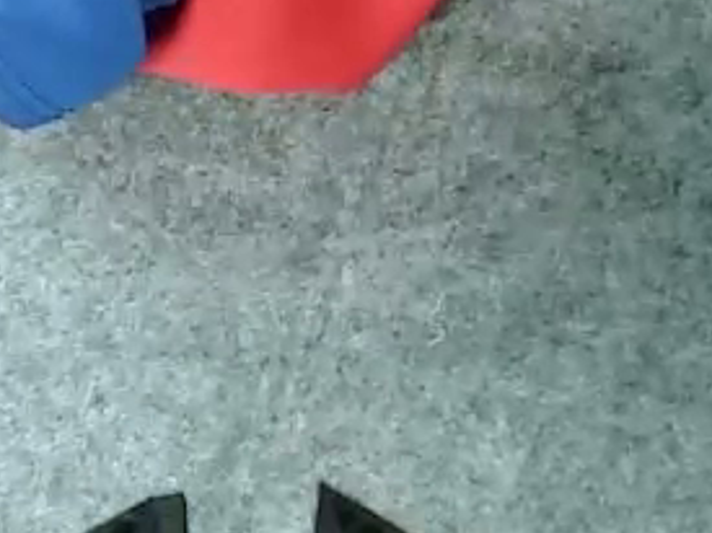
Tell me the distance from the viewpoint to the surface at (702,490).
229 millimetres

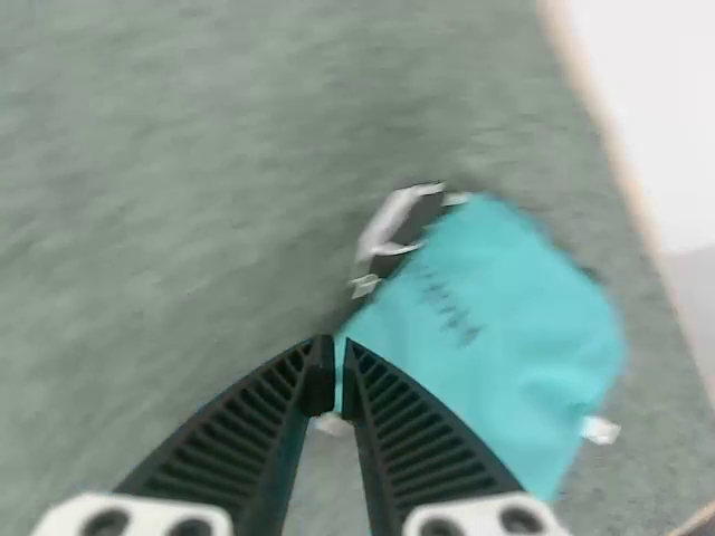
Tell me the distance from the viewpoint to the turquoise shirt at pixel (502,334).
300 millimetres

